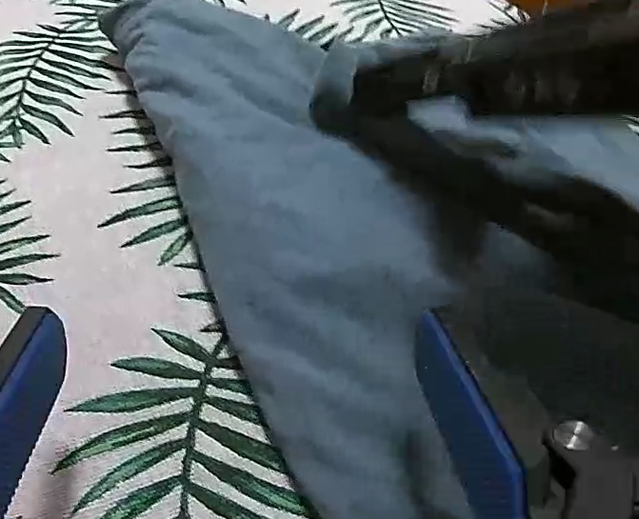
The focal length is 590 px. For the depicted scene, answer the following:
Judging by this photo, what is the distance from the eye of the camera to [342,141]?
21.1 centimetres

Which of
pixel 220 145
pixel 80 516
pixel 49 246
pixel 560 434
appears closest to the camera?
pixel 560 434

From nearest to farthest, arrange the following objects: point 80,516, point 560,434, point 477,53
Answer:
point 560,434
point 80,516
point 477,53

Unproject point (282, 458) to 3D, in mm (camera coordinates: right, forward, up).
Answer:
(-8, 141, -50)

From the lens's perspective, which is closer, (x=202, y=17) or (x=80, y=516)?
(x=80, y=516)

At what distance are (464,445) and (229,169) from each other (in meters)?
0.127

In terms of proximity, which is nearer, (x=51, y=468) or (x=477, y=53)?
(x=51, y=468)

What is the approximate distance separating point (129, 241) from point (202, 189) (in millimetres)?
29

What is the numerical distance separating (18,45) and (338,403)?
240mm

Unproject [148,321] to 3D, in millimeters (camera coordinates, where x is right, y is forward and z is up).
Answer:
(-48, 161, -18)

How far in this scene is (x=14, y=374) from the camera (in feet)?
0.300

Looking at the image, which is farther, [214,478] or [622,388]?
[622,388]

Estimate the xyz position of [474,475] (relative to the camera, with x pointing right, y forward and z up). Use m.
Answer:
(0.026, 0.090, -0.036)

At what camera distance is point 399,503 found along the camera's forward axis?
0.131 m

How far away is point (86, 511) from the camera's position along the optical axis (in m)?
0.121

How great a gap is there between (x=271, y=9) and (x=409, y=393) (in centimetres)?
24.7

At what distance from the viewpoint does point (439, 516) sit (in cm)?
12.8

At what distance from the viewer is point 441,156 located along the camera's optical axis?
0.200 meters

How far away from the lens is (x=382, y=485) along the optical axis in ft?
0.440

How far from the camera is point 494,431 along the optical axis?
0.085m

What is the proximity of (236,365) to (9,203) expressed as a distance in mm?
100

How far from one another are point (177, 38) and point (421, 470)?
201mm

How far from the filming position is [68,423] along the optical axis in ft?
0.444
